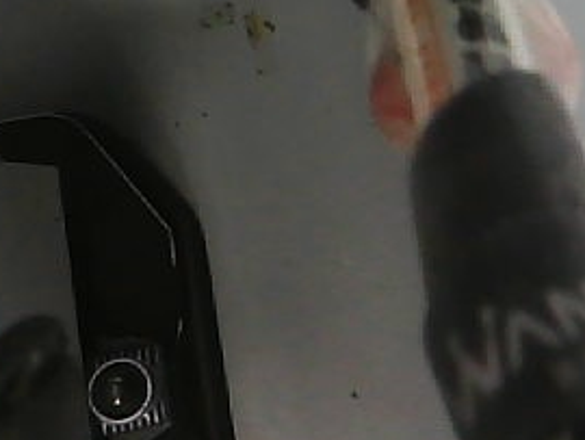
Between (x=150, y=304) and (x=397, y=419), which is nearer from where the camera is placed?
(x=150, y=304)

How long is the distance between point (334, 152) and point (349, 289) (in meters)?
0.140

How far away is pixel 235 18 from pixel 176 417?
0.421 metres

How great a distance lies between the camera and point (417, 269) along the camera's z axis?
107.7 centimetres

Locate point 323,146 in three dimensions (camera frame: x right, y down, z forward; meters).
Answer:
(0.032, -0.076, 1.104)

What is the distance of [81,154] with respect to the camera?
0.970 meters

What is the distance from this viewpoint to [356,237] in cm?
108.5

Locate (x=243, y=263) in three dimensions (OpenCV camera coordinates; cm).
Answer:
(-4.8, 4.2, 108.6)

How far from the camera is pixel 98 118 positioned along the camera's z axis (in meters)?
1.117

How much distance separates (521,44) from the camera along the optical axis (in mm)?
142

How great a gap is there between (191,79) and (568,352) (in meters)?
1.052

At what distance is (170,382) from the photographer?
960mm

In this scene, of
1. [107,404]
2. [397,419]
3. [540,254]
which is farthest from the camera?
[397,419]

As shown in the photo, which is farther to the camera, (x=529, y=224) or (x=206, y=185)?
(x=206, y=185)

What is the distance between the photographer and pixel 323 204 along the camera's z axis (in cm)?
109.3

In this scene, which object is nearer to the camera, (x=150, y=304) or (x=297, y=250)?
(x=150, y=304)

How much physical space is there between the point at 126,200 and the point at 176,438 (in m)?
0.210

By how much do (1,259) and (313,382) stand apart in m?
0.371

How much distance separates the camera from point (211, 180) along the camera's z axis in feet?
3.623

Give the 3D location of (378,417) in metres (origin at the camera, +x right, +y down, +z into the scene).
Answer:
(0.083, 0.188, 1.051)

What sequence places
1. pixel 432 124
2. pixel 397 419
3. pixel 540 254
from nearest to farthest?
pixel 540 254 → pixel 432 124 → pixel 397 419

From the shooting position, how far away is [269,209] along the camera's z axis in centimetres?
109.5
